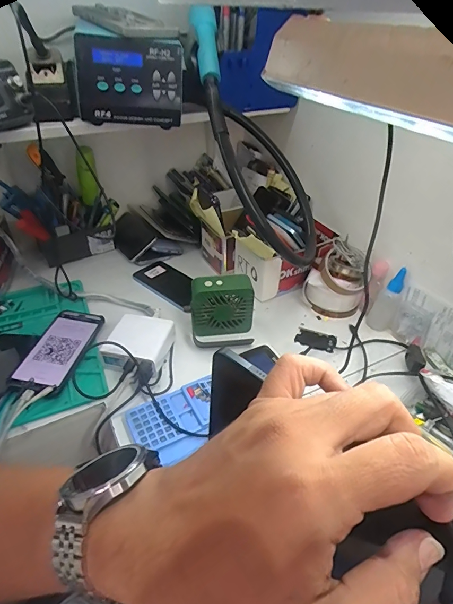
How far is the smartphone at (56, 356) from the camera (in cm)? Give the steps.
Edge pixels: (9, 385), (103, 317)
Real span parallel to the image plane ≈ 17.6 cm
Span in pixels = sqrt((103 - 9)^2 + (385 - 317)^2) = 116 px
Focal length ≈ 380 px
Distance = focal length * real span / span in pixels = 380 * 17.6 / 116 = 57.7 cm
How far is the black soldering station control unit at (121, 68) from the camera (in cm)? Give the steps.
Edge pixels: (75, 74), (182, 74)
Real span parallel to the image plane ≈ 16.3 cm
Span in pixels = 182 - 75 = 107 px
Distance = focal length * real span / span in pixels = 380 * 16.3 / 107 = 57.9 cm
